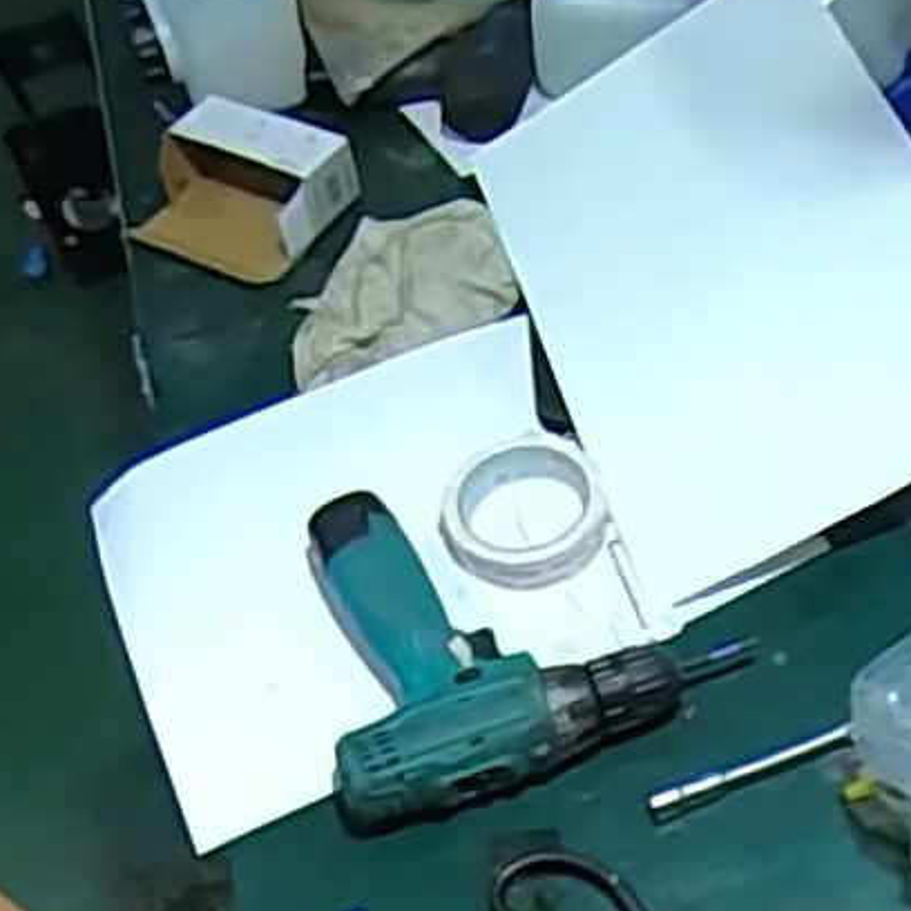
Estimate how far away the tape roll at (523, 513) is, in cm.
85.4
